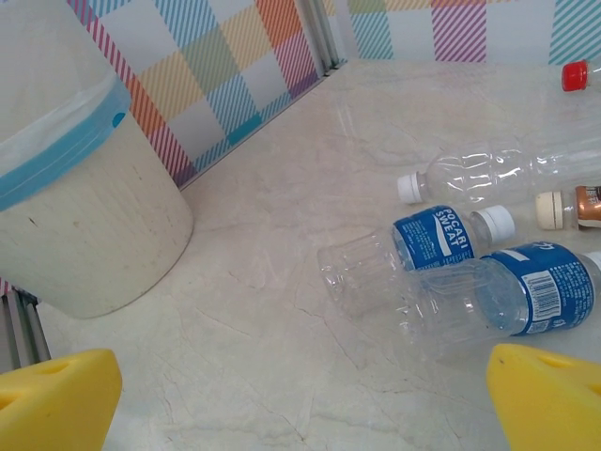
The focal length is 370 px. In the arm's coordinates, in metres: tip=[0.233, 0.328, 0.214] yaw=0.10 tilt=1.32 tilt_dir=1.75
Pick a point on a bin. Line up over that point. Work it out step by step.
Bin: at (84, 236)
Going straight down, the gripper lands: below the picture
Offset right in the picture ≈ -0.263 m
Offset up in the picture ≈ 0.232 m
Picture right, in the arm's axes = (cos(yaw), sin(yaw)) = (cos(0.10), sin(0.10)) = (0.995, 0.100)
Picture up, in the arm's axes = (-sin(yaw), cos(yaw)) = (-0.100, 0.995)
Move = offset right × picture right + offset up × picture up = -0.263 × (0.995, 0.100) + 0.232 × (-0.100, 0.995) = (-0.285, 0.205) m
New position = tip + move = (0.233, 0.328) + (-0.285, 0.205) = (-0.052, 0.533) m
Distance to move = √((-0.285)² + 0.205²) = 0.351 m
Lined up already (within 0.02 m)? 0.351 ≥ 0.02, so no
